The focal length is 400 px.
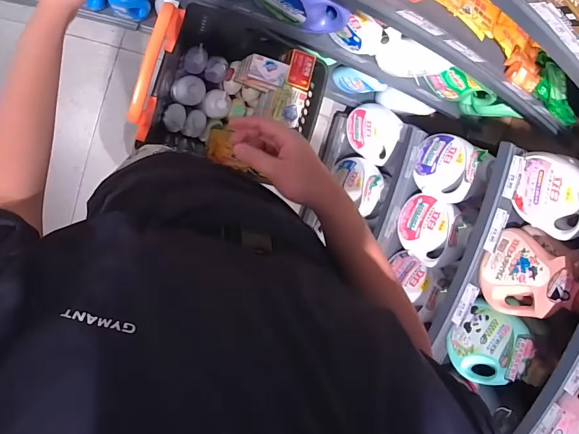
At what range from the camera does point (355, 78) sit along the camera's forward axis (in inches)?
53.09

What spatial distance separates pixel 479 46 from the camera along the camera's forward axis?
2.404 ft

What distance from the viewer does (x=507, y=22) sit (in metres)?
0.671

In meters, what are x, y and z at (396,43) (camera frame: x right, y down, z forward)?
(0.294, -0.430, 0.933)

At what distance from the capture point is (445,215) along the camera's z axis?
1097 mm

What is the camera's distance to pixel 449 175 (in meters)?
1.076

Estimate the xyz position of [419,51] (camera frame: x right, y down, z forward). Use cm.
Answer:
(36.7, -42.2, 96.2)

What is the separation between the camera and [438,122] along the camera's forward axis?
1.456 metres

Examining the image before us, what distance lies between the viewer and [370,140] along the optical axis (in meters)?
1.421

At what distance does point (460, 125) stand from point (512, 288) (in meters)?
0.772

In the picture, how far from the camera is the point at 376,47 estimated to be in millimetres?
969

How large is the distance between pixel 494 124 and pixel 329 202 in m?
1.087

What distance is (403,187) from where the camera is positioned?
1.217 metres

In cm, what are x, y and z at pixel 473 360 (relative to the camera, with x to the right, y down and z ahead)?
(46.9, 35.3, 86.2)
